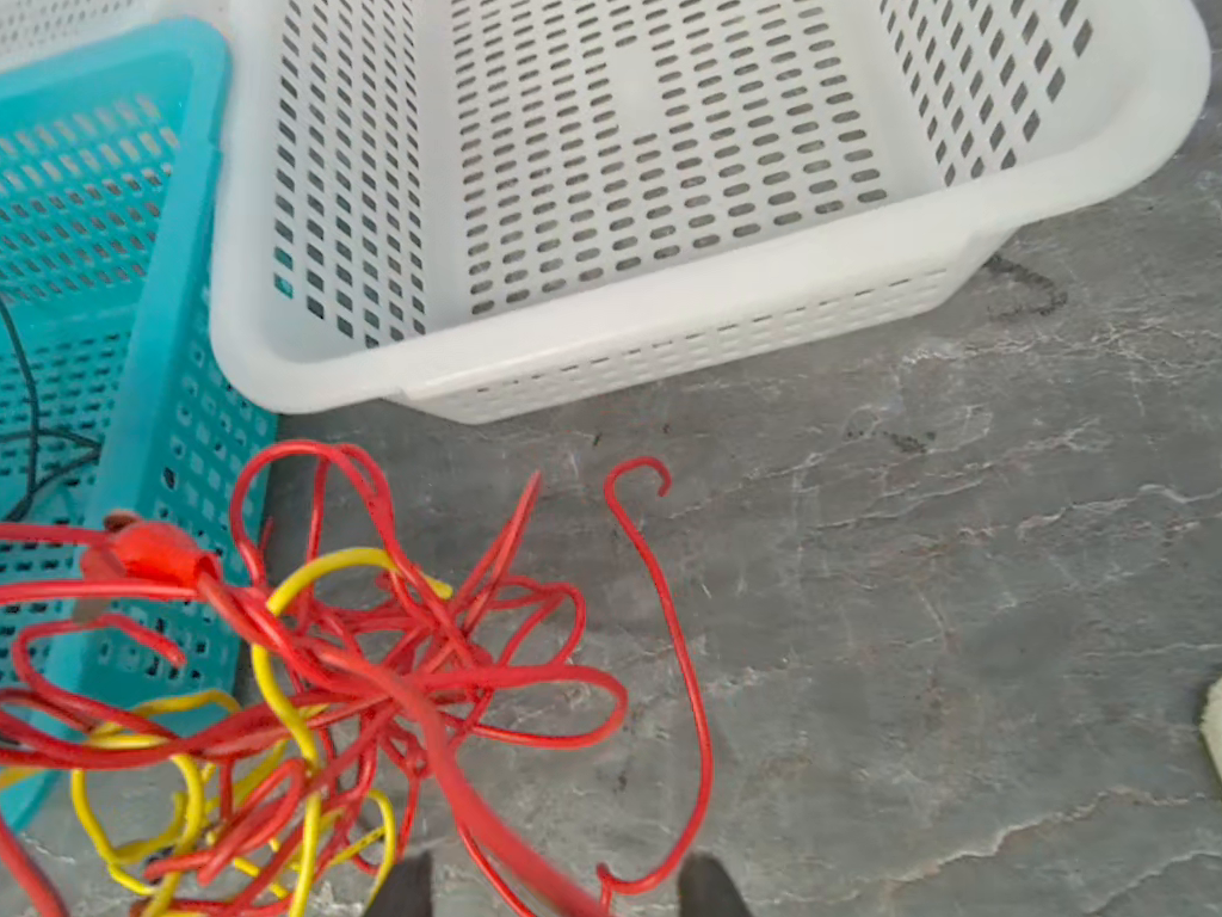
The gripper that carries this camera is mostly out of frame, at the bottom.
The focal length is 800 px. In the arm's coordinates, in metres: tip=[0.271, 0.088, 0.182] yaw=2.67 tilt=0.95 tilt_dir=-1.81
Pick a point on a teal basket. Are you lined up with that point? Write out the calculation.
Teal basket: pixel (35, 182)
Where the gripper would land if it went straight down: (561, 900)
Error right in the image ~ -0.259 m
Error up in the image ~ 0.253 m
Image right, in the arm's axes = (cos(yaw), sin(yaw)) = (cos(2.67), sin(2.67)) = (-0.891, 0.454)
Image up, in the arm's axes = (-sin(yaw), cos(yaw)) = (-0.454, -0.891)
Move = error right * image right + error up * image up = -0.259 * (-0.891, 0.454) + 0.253 * (-0.454, -0.891) = (0.116, -0.343) m
New position = tip + move = (0.271, 0.088) + (0.116, -0.343) = (0.387, -0.255) m
Length of the move = sqrt(0.116**2 + (-0.343)**2) = 0.362 m
Lined up (within 0.02 m)? 0.362 >= 0.02, so no
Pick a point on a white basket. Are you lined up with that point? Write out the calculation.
White basket: pixel (687, 42)
Where the gripper would land if it went straight down: (561, 900)
Error right in the image ~ 0.018 m
Error up in the image ~ 0.310 m
Image right, in the arm's axes = (cos(yaw), sin(yaw)) = (cos(2.67), sin(2.67)) = (-0.891, 0.454)
Image up, in the arm's axes = (-sin(yaw), cos(yaw)) = (-0.454, -0.891)
Move = error right * image right + error up * image up = 0.018 * (-0.891, 0.454) + 0.310 * (-0.454, -0.891) = (-0.157, -0.268) m
New position = tip + move = (0.271, 0.088) + (-0.157, -0.268) = (0.114, -0.180) m
Length of the move = sqrt((-0.157)**2 + (-0.268)**2) = 0.311 m
Lined up (within 0.02 m)? 0.311 >= 0.02, so no
